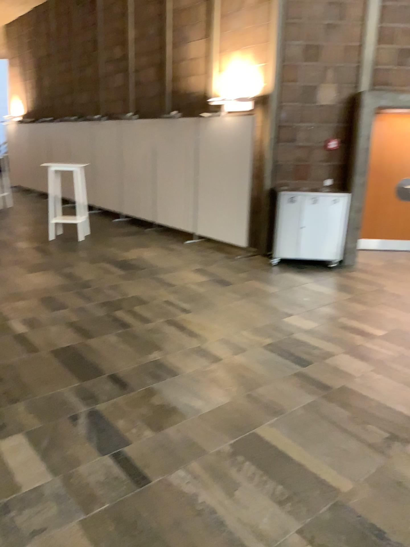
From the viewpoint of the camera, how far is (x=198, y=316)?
4.24m

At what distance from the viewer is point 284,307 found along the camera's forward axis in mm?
4531

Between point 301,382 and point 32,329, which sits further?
point 32,329

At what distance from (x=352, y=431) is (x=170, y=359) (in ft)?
4.56

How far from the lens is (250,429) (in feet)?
8.46

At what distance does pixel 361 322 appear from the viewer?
13.8 ft

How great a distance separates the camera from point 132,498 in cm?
205

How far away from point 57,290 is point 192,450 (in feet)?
9.62

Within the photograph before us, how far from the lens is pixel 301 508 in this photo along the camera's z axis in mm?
2033

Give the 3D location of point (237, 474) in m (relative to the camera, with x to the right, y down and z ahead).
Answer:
(0.16, 1.01, 2.22)

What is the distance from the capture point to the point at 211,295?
15.9 feet

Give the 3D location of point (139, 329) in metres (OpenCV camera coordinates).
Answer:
(-0.56, 0.53, 3.90)

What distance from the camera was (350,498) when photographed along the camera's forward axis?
2.10m

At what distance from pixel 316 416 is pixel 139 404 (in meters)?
1.08

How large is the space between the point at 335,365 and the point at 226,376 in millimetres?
838

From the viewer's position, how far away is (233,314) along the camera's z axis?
4324mm

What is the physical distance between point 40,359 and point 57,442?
104 cm

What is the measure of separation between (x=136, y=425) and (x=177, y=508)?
0.65 meters

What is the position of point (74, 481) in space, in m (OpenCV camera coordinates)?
(-0.61, 1.00, 2.14)
